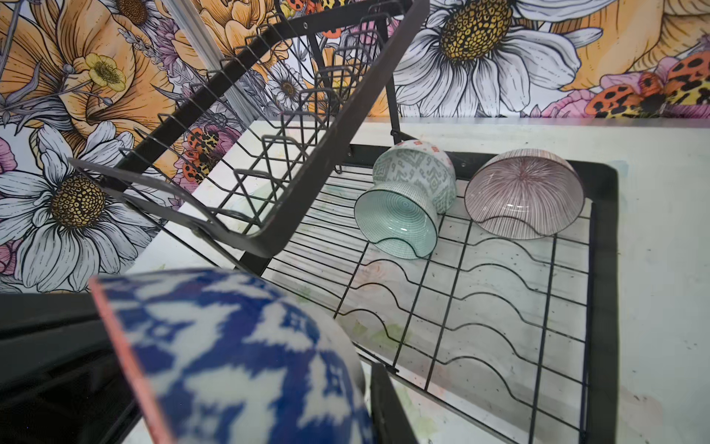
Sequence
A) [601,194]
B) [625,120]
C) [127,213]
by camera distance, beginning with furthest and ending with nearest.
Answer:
[127,213]
[625,120]
[601,194]

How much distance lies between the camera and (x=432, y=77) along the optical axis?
47.2 cm

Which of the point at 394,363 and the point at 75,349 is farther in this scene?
the point at 394,363

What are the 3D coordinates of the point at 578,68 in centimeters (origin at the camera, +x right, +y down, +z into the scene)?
(34.5, -23.4, 37.3)

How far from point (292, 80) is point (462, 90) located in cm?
40.9

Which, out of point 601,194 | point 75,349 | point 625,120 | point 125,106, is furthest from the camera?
point 125,106

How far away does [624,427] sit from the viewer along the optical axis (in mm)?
216

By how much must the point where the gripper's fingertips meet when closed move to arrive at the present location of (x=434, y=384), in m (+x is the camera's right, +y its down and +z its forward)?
(0.095, 0.102, 0.177)

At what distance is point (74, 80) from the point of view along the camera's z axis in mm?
476

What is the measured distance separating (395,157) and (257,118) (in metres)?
0.638

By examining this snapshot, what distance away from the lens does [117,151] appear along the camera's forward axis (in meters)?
0.549

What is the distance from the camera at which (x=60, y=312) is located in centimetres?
8.3

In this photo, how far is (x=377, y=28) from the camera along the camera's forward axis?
0.875ft

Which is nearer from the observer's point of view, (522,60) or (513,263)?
(513,263)

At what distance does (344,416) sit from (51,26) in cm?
75.6

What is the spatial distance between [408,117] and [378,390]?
0.580 m

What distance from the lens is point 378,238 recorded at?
0.364 metres

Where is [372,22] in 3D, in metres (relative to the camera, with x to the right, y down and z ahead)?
(0.027, -0.219, 0.273)

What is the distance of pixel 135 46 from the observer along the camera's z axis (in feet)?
1.773

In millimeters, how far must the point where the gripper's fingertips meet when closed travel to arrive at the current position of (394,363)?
222

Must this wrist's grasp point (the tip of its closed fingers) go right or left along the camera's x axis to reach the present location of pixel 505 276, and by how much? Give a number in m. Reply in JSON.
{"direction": "right", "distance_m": 0.188}

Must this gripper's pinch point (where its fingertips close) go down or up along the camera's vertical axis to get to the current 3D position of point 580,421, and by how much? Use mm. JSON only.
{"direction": "down", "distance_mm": 99}

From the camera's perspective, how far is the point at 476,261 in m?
0.316

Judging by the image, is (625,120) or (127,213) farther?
(127,213)

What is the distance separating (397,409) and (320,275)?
32.7 centimetres

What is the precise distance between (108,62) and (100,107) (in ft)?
0.289

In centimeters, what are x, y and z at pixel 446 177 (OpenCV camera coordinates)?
(12.3, -6.7, 31.0)
